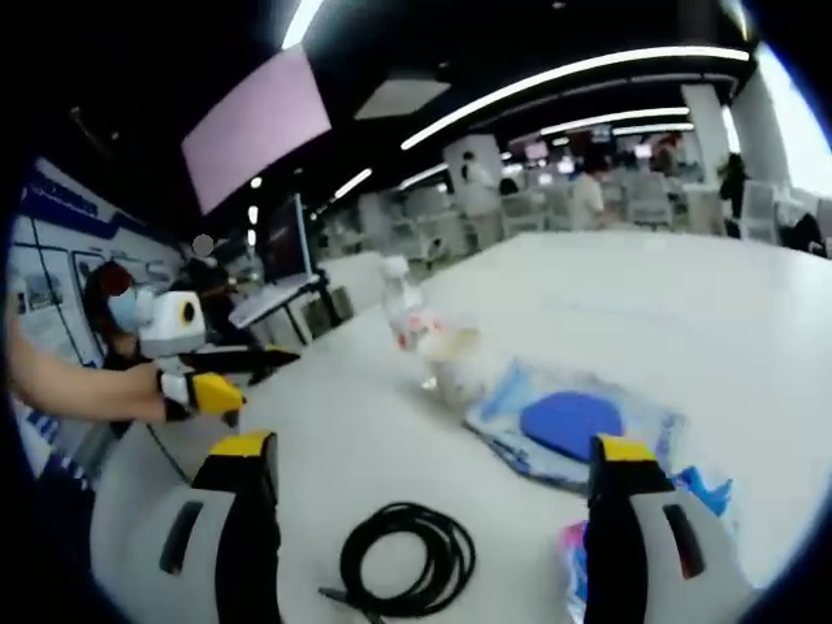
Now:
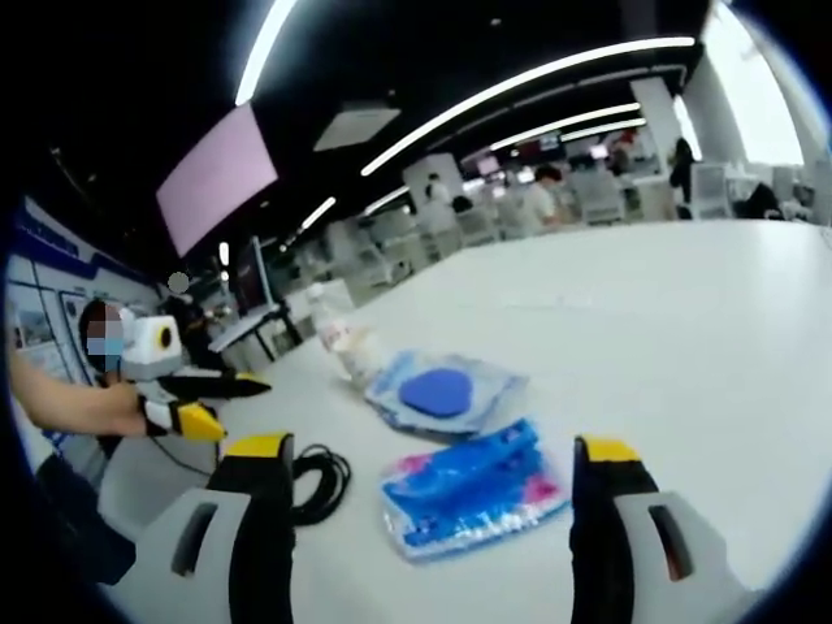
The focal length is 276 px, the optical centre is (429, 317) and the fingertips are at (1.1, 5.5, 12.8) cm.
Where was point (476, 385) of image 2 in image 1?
[629, 421]
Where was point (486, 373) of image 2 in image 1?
[639, 407]
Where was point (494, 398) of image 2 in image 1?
[660, 442]
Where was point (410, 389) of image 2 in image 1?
[537, 419]
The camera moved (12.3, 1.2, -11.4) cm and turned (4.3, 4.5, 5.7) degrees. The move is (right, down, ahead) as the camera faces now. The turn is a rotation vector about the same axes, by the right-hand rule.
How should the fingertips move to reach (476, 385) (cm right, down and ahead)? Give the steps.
Same point in image 1: (629, 421)
Lens distortion: too large to triangulate
Depth by eye ≈ 31.6 cm
Right of the camera ≈ 5.6 cm
Down from the camera ≈ 8.1 cm
From the fingertips = (right, down, depth) − fingertips = (5.6, 8.1, 31.6) − (1.1, 5.5, 12.8) = (4.5, 2.6, 18.8) cm
Would closing now pinch that exact spot? no
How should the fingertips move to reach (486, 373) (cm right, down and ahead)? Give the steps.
Same point in image 1: (639, 407)
Lens distortion: too large to triangulate
Depth by eye ≈ 32.7 cm
Right of the camera ≈ 7.0 cm
Down from the camera ≈ 6.9 cm
From the fingertips = (right, down, depth) − fingertips = (7.0, 6.9, 32.7) − (1.1, 5.5, 12.8) = (5.9, 1.4, 19.9) cm
Would closing now pinch that exact spot? no
